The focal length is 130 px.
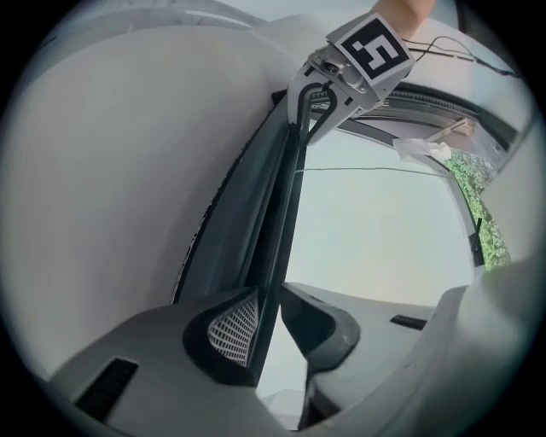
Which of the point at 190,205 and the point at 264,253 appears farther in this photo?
the point at 190,205

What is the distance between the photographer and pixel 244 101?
0.25 m

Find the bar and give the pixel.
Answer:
[286,197]

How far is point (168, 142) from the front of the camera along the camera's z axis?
0.12m

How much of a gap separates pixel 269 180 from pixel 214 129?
0.16 metres

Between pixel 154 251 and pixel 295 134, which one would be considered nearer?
pixel 154 251

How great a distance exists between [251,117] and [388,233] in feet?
1.41

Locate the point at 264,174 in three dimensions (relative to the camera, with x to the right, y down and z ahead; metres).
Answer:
(-0.010, -0.049, 0.137)

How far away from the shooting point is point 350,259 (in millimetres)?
213

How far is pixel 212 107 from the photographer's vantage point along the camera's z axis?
0.17 m

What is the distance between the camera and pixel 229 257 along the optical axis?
107 mm

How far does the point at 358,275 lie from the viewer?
0.20m

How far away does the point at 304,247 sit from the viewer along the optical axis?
227mm

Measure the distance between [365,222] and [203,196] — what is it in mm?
315

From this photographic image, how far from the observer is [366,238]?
22.7 cm

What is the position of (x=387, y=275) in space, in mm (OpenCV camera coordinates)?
(222, 110, 189)

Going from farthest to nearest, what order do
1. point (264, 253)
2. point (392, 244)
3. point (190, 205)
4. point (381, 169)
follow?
point (381, 169) > point (392, 244) > point (190, 205) > point (264, 253)

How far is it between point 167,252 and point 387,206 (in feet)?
1.44
